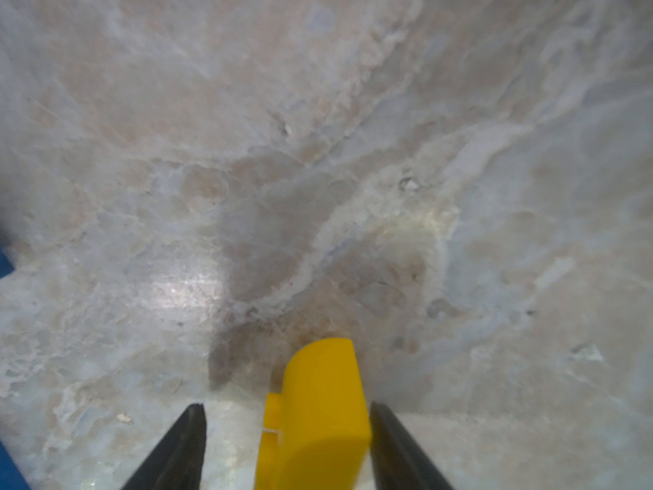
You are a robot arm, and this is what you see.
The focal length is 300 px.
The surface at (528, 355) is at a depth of 99 millimeters.
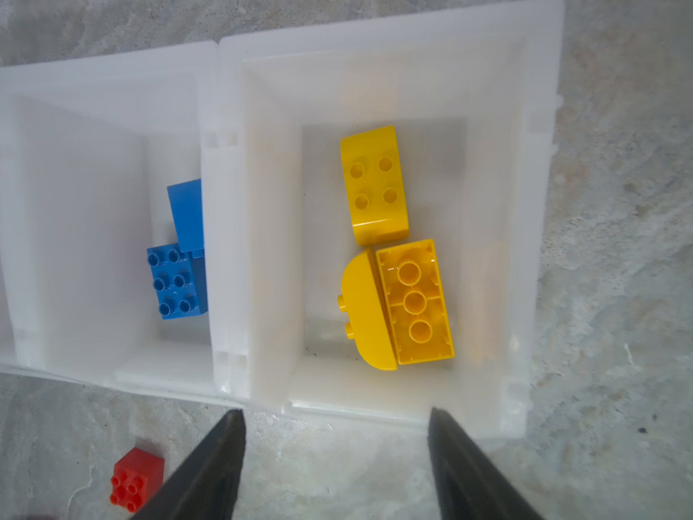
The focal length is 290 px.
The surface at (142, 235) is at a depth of 209 millimeters.
